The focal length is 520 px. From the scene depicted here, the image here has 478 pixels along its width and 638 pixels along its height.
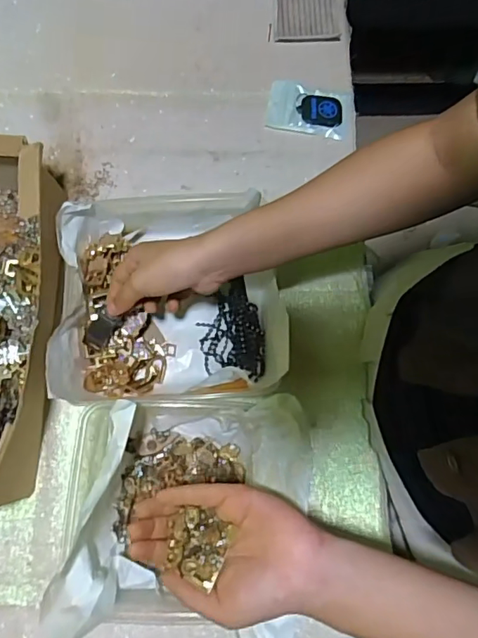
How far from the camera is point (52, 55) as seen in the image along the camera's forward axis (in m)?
0.586

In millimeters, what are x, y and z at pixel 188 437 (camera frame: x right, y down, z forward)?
(-48, 111, 515)

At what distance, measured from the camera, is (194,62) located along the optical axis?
600 millimetres

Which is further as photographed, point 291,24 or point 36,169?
point 291,24

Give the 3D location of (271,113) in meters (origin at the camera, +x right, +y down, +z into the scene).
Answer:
(0.039, -0.241, 0.578)

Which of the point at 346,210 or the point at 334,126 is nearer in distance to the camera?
the point at 346,210

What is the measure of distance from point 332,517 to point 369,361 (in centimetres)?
15.1

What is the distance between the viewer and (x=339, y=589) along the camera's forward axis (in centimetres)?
36.0

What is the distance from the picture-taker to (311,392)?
534 mm

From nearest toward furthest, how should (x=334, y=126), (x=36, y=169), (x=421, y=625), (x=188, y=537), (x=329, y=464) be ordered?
1. (x=421, y=625)
2. (x=188, y=537)
3. (x=36, y=169)
4. (x=329, y=464)
5. (x=334, y=126)

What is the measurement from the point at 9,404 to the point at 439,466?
362mm

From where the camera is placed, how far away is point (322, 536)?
0.375 metres

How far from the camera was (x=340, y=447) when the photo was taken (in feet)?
1.723

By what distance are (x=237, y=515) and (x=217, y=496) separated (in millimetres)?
19

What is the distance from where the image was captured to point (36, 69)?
1.919 ft

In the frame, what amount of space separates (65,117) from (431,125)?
41.8cm

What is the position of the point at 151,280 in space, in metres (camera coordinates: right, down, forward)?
(-0.072, -0.033, 0.423)

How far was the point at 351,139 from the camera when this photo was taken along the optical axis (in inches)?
22.78

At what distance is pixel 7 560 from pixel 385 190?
0.460 meters

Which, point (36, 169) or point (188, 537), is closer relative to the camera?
point (188, 537)

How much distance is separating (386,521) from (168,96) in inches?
20.13

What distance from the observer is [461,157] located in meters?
0.345

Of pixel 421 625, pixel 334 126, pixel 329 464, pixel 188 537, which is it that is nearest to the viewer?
pixel 421 625
